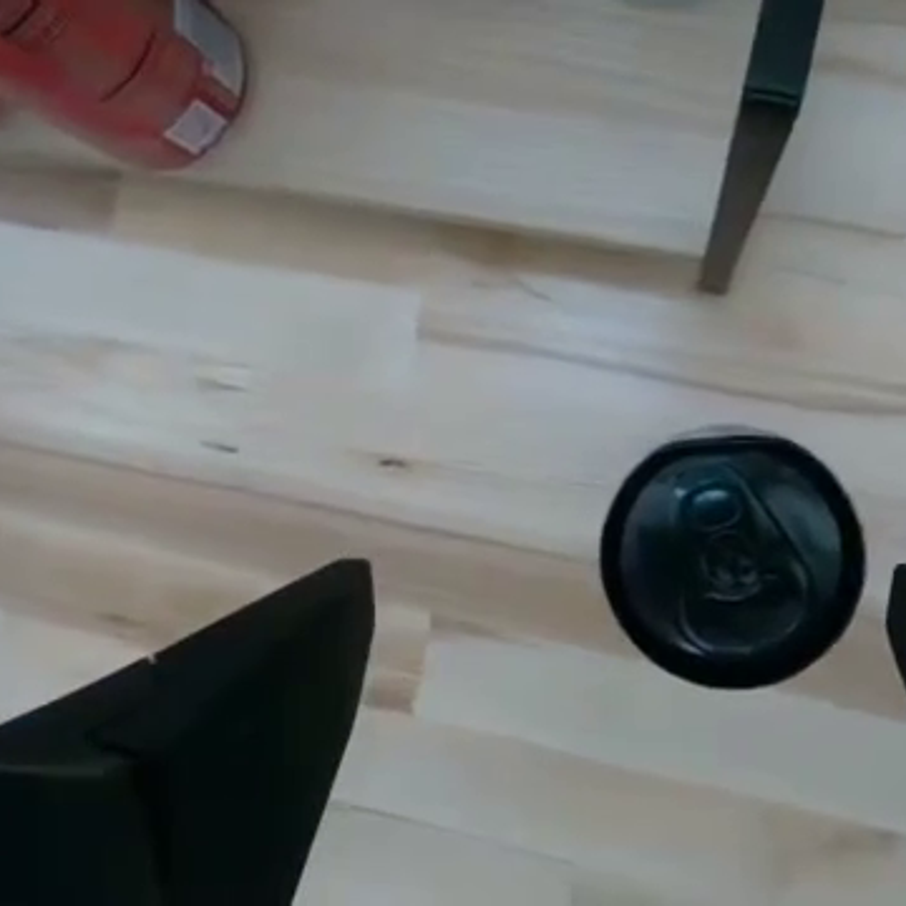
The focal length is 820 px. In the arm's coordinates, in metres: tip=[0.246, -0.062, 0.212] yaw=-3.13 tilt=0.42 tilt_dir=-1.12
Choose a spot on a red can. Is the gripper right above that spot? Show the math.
Red can: pixel (124, 66)
Going straight down, the gripper lands at: (667, 552)
Error right in the image ≈ -0.164 m
Error up in the image ≈ 0.139 m
Image right, in the arm's axes = (cos(yaw), sin(yaw)) = (cos(-3.13), sin(-3.13)) = (-1.000, -0.012)
Image up, in the arm's axes = (-sin(yaw), cos(yaw)) = (0.012, -1.000)
Move = error right × image right + error up × image up = -0.164 × (-1.000, -0.012) + 0.139 × (0.012, -1.000) = (0.166, -0.137) m
New position = tip + move = (0.246, -0.062) + (0.166, -0.137) = (0.412, -0.199) m
Distance to move = √(0.166² + (-0.137)²) = 0.215 m
Lined up (within 0.02 m)? 0.215 ≥ 0.02, so no
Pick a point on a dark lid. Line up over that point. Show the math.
Dark lid: pixel (733, 537)
Going straight down, the gripper lands at: (667, 552)
Error right in the image ≈ 0.014 m
Error up in the image ≈ 0.003 m
Image right, in the arm's axes = (cos(yaw), sin(yaw)) = (cos(-3.13), sin(-3.13)) = (-1.000, -0.012)
Image up, in the arm's axes = (-sin(yaw), cos(yaw)) = (0.012, -1.000)
Move = error right × image right + error up × image up = 0.014 × (-1.000, -0.012) + 0.003 × (0.012, -1.000) = (-0.014, -0.003) m
New position = tip + move = (0.246, -0.062) + (-0.014, -0.003) = (0.232, -0.065) m
Distance to move = √((-0.014)² + (-0.003)²) = 0.014 m
Already lined up (within 0.02 m)? 0.014 < 0.02, so yes
